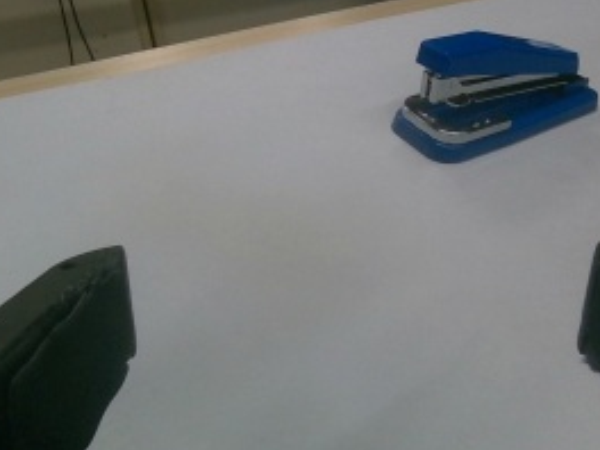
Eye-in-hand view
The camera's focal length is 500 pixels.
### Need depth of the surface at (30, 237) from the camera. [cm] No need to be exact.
~24 cm

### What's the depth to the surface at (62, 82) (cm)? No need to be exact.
~42 cm

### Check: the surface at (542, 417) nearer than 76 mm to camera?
nope

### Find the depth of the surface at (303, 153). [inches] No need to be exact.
~11 in

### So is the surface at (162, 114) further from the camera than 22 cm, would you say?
yep

